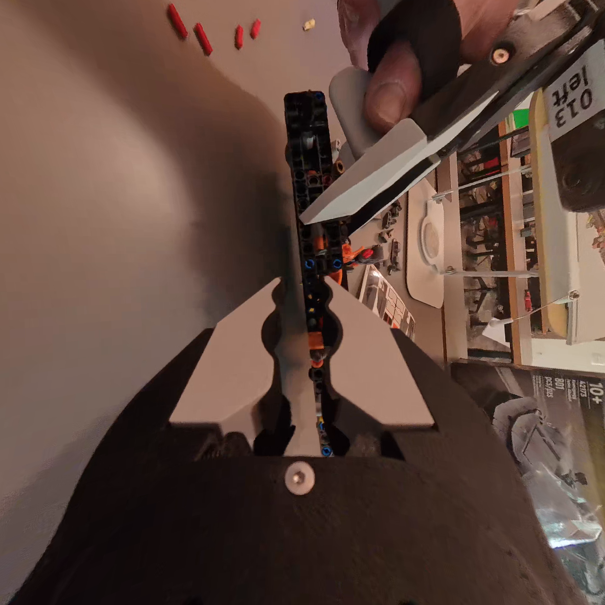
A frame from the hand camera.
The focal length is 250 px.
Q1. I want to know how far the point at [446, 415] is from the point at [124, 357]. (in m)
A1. 0.151 m.

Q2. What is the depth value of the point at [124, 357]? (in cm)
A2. 13.7 cm.

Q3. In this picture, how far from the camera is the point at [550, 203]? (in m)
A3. 0.305 m.

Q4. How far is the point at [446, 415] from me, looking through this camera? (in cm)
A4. 6.5 cm.

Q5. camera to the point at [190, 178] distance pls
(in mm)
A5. 166 mm.

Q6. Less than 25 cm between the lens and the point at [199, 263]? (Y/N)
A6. Y.

